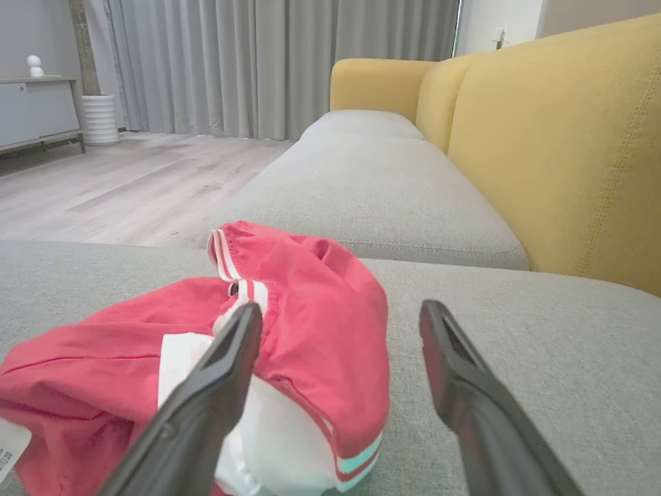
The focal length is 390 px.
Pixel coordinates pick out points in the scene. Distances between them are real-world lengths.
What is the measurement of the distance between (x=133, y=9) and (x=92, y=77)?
2.760ft

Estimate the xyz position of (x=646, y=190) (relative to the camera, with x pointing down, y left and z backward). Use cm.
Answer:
(-7.6, -41.3, -50.3)

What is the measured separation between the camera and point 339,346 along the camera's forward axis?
0.511ft

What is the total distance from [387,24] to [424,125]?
5.596 feet

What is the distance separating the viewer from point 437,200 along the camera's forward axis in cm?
74.2

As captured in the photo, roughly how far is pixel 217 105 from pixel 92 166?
4.982 feet

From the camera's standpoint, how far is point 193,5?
3.452 metres

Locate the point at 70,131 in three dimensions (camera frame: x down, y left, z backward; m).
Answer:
(-0.797, 1.785, -2.735)

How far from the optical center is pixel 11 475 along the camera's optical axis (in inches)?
7.29

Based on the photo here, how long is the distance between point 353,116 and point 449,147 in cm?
87.4

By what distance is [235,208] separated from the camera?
2.291 ft

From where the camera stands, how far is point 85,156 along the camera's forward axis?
2.796 m

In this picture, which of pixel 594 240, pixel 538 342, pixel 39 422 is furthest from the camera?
pixel 594 240

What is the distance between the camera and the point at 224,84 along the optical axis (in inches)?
143.17

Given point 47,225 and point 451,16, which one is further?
point 451,16

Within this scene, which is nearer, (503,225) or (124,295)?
(124,295)

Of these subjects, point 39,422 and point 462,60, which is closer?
point 39,422

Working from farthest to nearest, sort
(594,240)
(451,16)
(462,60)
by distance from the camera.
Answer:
(451,16)
(462,60)
(594,240)

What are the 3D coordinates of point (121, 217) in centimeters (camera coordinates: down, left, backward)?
(-12.6, 88.5, -166.6)

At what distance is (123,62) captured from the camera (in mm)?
3671

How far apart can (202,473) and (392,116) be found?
8.079ft

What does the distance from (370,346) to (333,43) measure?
3756 mm

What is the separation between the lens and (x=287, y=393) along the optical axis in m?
0.146
